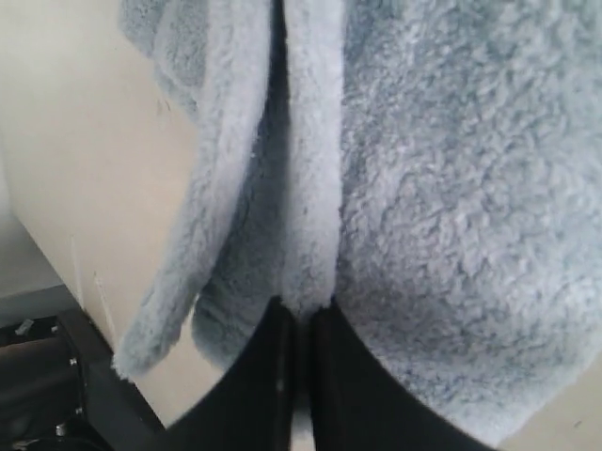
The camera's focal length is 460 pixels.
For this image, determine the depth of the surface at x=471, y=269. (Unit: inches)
4.0in
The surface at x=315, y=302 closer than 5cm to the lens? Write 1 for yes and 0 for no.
0
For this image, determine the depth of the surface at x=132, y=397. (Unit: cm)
45.5cm
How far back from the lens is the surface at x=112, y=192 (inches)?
16.2in
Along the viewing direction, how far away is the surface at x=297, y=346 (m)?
0.098m
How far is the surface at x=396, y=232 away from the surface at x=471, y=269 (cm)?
1.8cm
